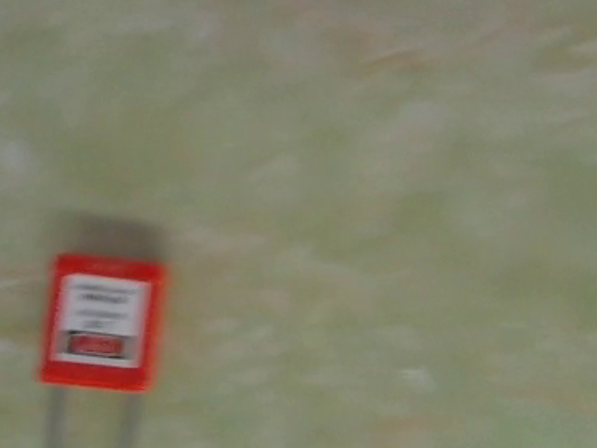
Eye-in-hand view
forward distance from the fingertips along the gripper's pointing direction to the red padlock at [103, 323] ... 102 mm
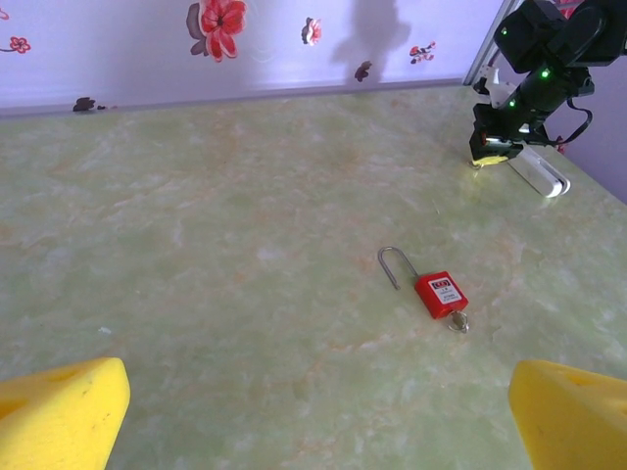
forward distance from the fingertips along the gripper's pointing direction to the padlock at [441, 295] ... 267 mm
